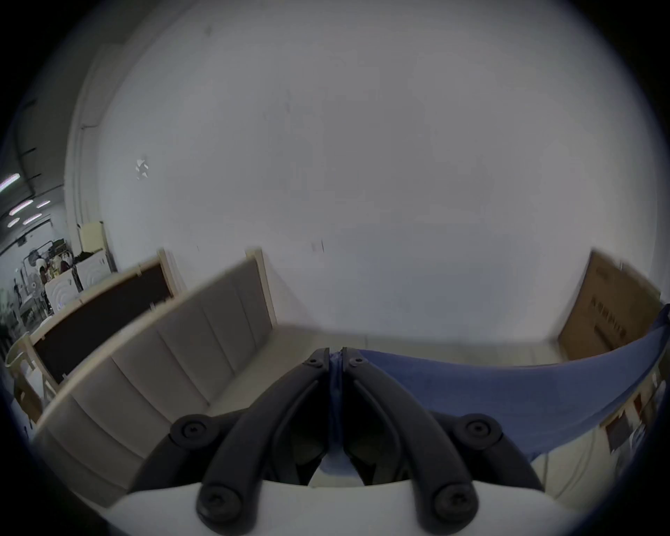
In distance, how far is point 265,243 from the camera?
778mm

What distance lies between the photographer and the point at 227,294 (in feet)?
1.993

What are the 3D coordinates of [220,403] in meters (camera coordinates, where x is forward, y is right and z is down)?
(0.488, -0.381, 0.447)

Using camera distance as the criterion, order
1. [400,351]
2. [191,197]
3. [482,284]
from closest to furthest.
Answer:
1. [482,284]
2. [400,351]
3. [191,197]

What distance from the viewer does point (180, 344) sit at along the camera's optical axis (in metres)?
0.414

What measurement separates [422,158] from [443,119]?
0.510ft

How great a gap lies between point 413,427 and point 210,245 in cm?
108.2

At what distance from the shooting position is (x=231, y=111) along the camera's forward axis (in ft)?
1.934

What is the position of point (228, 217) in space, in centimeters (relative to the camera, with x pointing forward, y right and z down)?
(78.5, -47.3, -23.0)

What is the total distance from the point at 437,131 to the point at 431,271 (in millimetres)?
462

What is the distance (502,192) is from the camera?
0.456 m

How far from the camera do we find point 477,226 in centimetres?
52.7

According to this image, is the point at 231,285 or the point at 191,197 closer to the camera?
the point at 231,285

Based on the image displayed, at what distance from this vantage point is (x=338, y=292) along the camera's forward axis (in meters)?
0.770

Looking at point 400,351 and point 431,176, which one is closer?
point 431,176

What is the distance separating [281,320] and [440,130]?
3.283 feet

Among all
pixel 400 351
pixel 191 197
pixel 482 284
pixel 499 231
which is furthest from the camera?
pixel 191 197

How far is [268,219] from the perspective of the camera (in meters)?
0.732

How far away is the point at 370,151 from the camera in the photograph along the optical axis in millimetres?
543

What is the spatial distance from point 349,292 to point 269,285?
14.29 inches

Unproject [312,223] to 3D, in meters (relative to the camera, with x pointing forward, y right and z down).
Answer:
(0.691, -0.082, -0.160)

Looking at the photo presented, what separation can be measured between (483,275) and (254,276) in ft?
2.822

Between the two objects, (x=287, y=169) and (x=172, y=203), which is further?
(x=172, y=203)
